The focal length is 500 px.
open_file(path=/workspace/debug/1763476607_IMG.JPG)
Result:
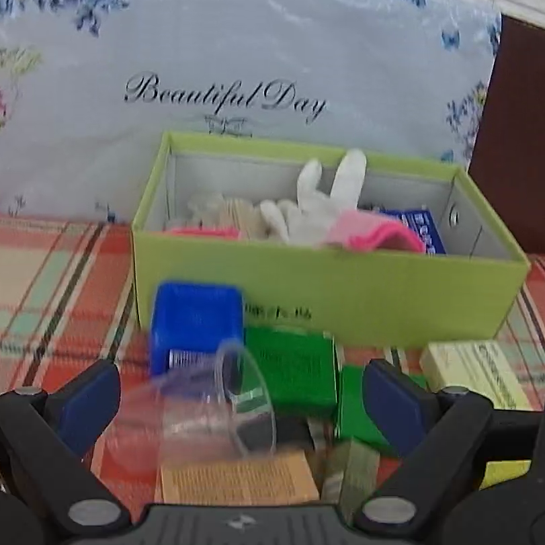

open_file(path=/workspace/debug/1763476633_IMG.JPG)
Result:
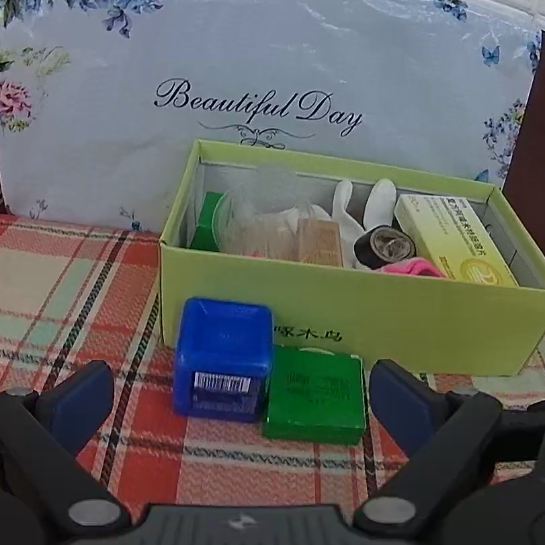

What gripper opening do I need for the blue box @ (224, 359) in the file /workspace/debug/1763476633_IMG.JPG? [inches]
The true width of the blue box @ (224, 359) in the file /workspace/debug/1763476633_IMG.JPG is 2.1 in.

